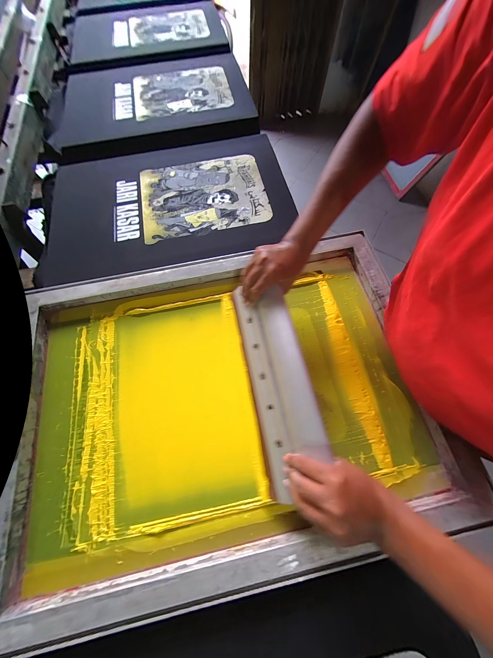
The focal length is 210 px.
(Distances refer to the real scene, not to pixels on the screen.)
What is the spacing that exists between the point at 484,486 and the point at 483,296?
31.3 centimetres

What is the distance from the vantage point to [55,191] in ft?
1.83

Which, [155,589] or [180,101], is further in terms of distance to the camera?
[180,101]

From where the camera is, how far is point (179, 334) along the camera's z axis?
1.352 feet

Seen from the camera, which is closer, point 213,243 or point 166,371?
point 166,371

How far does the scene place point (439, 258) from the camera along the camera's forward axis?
0.705 feet

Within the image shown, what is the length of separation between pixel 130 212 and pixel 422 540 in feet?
2.52

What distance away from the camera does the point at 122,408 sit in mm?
371

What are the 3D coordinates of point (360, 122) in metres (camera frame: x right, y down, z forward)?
(0.166, -0.300, 0.307)

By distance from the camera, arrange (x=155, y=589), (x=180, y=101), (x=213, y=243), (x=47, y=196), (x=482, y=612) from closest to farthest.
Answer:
(x=482, y=612)
(x=155, y=589)
(x=213, y=243)
(x=47, y=196)
(x=180, y=101)

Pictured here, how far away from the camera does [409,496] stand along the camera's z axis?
0.32m

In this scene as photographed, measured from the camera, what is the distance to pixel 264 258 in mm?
328

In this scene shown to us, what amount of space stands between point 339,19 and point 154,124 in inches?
88.61

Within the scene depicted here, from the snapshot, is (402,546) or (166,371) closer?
(402,546)

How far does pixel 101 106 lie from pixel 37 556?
3.539ft

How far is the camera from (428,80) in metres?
0.21

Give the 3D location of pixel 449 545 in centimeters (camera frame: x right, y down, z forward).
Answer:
(20.9, 22.4, 21.8)

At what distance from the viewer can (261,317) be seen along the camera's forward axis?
35.2 centimetres

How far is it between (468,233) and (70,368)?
0.59 m

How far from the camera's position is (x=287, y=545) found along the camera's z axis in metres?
0.29

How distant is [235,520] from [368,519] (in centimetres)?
18.9

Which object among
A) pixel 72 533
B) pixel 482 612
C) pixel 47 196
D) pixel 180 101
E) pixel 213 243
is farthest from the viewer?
pixel 180 101

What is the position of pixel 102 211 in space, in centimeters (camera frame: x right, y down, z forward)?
(-36.3, -29.6, 53.0)
